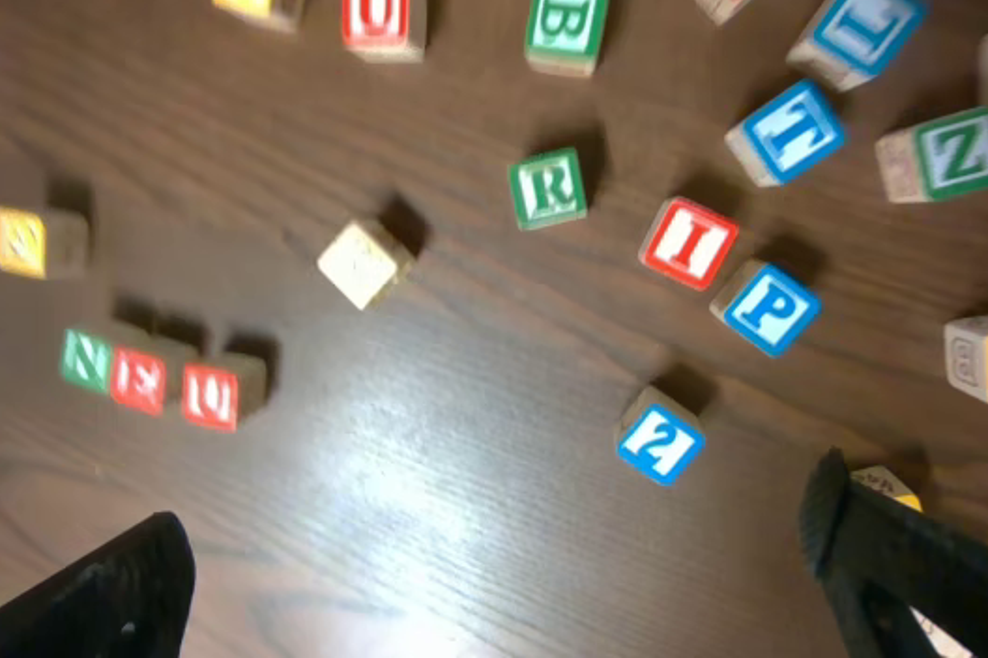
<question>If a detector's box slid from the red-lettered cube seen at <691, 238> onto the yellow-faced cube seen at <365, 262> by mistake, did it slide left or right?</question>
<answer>left</answer>
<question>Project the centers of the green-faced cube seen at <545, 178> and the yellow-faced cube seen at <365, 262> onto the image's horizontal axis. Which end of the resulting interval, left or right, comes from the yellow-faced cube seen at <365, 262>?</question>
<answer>left</answer>
